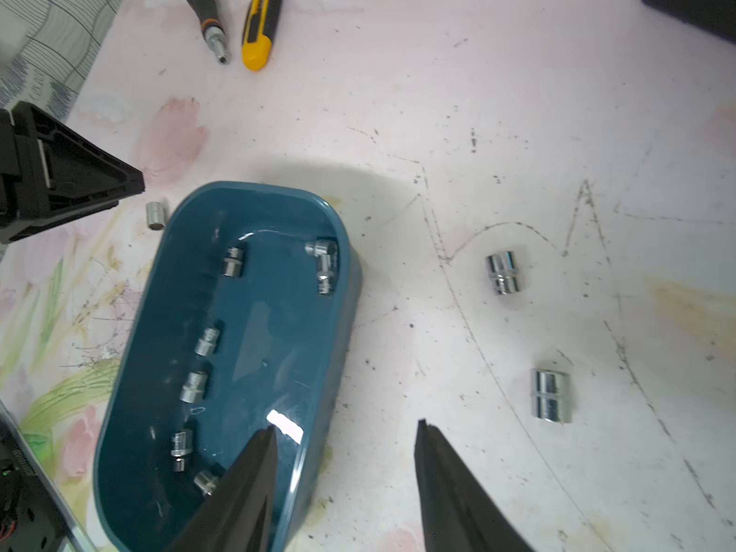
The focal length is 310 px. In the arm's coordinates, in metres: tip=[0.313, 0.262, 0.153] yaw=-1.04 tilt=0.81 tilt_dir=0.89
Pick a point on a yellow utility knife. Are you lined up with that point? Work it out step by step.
Yellow utility knife: at (259, 28)
Spot straight below the gripper: (412, 399)
Error right in the image ≈ -0.136 m
Error up in the image ≈ 0.339 m
Image right, in the arm's axes = (cos(yaw), sin(yaw)) = (cos(-1.04), sin(-1.04)) = (0.506, -0.862)
Image up, in the arm's axes = (-sin(yaw), cos(yaw)) = (0.862, 0.506)
Move = error right × image right + error up × image up = -0.136 × (0.506, -0.862) + 0.339 × (0.862, 0.506) = (0.223, 0.289) m
Target = tip + move = (0.313, 0.262) + (0.223, 0.289) = (0.536, 0.551) m
Distance to move = √(0.223² + 0.289²) = 0.365 m
Lined up (within 0.02 m)? 0.365 ≥ 0.02, so no
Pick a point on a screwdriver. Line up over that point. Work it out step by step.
Screwdriver: at (209, 22)
Spot straight below the gripper: (412, 399)
Error right in the image ≈ -0.203 m
Error up in the image ≈ 0.372 m
Image right, in the arm's axes = (cos(yaw), sin(yaw)) = (cos(-1.04), sin(-1.04)) = (0.506, -0.862)
Image up, in the arm's axes = (-sin(yaw), cos(yaw)) = (0.862, 0.506)
Move = error right × image right + error up × image up = -0.203 × (0.506, -0.862) + 0.372 × (0.862, 0.506) = (0.218, 0.363) m
Target = tip + move = (0.313, 0.262) + (0.218, 0.363) = (0.531, 0.625) m
Distance to move = √(0.218² + 0.363²) = 0.423 m
Lined up before moving (within 0.02 m)? 0.423 ≥ 0.02, so no
